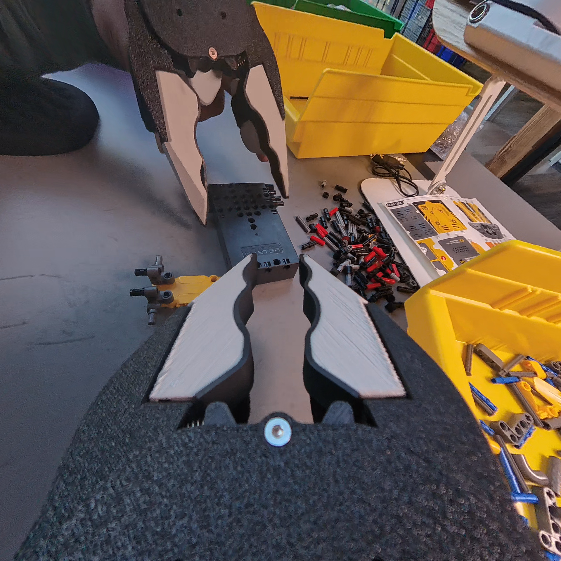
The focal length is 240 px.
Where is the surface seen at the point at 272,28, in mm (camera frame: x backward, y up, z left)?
(-345, 369, 12)

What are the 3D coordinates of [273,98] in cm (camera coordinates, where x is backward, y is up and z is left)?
(-19.6, 15.1, 0.5)

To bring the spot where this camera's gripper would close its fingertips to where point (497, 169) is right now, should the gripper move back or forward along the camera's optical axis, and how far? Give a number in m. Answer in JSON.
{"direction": "forward", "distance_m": 1.810}

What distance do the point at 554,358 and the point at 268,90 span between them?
13.57 inches

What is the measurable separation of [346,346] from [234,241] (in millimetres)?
139

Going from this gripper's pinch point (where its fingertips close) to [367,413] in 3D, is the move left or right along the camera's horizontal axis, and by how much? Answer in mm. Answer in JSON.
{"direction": "right", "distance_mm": 23}

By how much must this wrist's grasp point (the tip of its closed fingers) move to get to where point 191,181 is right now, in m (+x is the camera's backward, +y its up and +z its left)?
(-0.029, 0.062, 0.069)

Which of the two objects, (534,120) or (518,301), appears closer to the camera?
(518,301)

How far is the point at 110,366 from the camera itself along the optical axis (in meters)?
0.149

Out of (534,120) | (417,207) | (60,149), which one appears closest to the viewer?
(60,149)

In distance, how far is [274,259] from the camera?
0.191 m

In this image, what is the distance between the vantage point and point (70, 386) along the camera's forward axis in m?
0.139

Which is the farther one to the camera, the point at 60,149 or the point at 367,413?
the point at 60,149

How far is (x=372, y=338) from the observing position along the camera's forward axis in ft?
0.262

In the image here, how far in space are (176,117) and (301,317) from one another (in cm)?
17.3

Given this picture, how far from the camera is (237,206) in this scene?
21.5 cm

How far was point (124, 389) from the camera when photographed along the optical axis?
0.209 feet

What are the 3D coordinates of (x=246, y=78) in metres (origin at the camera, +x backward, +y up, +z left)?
(-0.181, 0.156, 0.026)

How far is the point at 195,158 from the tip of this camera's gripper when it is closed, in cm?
10.4

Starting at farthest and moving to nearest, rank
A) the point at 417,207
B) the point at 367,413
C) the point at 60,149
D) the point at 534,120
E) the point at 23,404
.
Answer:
the point at 534,120 > the point at 417,207 > the point at 60,149 > the point at 23,404 > the point at 367,413

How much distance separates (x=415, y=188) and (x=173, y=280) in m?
0.345

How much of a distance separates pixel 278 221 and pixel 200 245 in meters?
0.074

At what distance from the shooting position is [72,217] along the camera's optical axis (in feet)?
0.657

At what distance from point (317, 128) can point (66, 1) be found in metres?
0.232

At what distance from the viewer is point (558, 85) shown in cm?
15.5

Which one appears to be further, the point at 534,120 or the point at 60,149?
the point at 534,120

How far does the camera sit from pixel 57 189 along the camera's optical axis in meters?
0.213
